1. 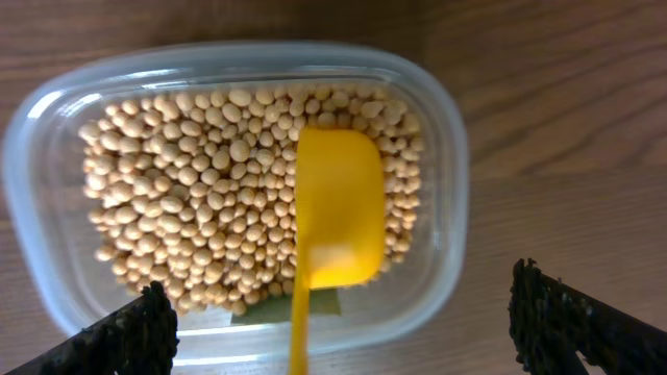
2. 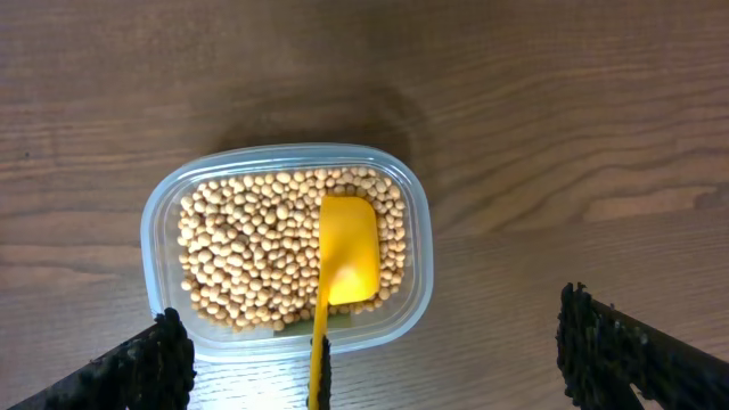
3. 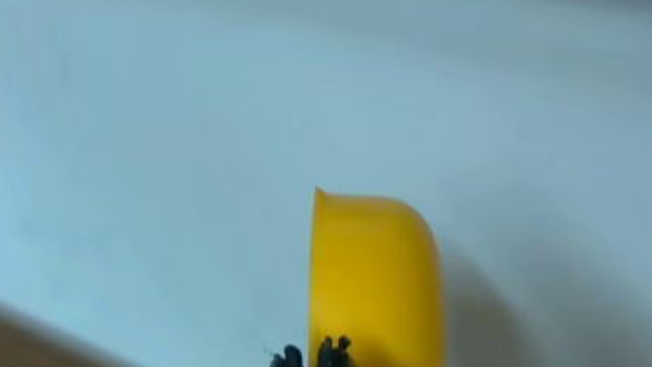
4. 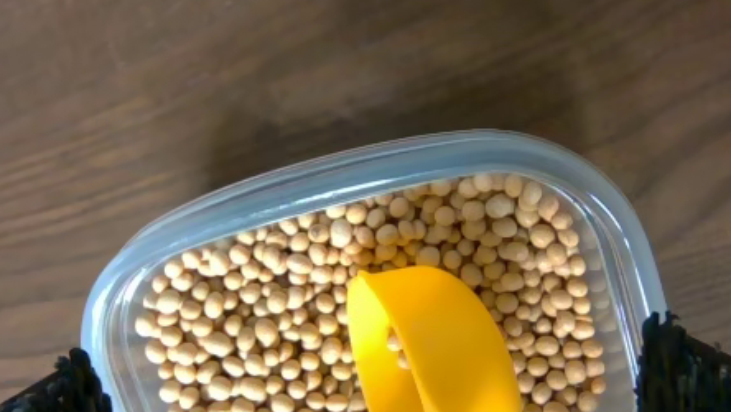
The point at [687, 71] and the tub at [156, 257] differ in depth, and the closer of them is the tub at [156, 257].
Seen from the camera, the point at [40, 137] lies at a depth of 22.4 cm.
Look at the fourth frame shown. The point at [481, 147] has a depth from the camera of 13.7 cm.
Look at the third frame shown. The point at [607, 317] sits 26.0 cm from the camera.
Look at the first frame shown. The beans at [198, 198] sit 13.4 cm from the camera.
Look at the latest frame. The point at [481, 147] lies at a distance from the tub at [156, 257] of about 9.7 cm.
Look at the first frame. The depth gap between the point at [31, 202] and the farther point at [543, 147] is 9.0 cm.
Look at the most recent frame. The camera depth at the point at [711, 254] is 20.3 cm.
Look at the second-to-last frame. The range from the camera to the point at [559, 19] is 21.0 cm.
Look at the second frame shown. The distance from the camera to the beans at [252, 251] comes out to 21.9 cm.
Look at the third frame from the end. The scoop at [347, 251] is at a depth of 20.8 cm.
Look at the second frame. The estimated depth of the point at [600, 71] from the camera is 30.1 cm.
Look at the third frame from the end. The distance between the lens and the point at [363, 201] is 22.2 cm.
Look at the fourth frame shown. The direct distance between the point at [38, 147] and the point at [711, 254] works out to 27.5 cm.
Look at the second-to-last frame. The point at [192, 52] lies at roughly 27.5 cm from the camera.
